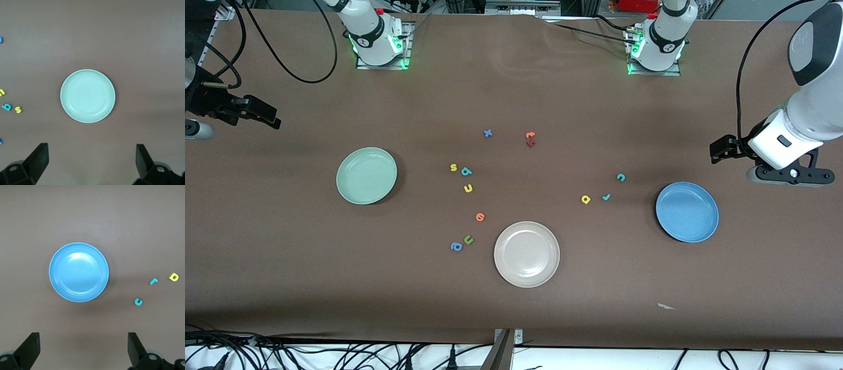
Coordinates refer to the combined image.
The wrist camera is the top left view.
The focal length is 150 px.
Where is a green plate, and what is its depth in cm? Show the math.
Pixel: (88, 96)
Edges: (60, 96), (115, 96)
Size in pixels = 115 − 60 = 55 px
Physical size ≈ 20.0 cm
Distance = focal length × physical size ÷ size in pixels = 150 × 20.0 ÷ 55 = 54.5 cm
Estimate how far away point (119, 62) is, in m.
0.537
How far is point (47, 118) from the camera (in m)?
0.585
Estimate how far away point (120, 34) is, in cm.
51.8
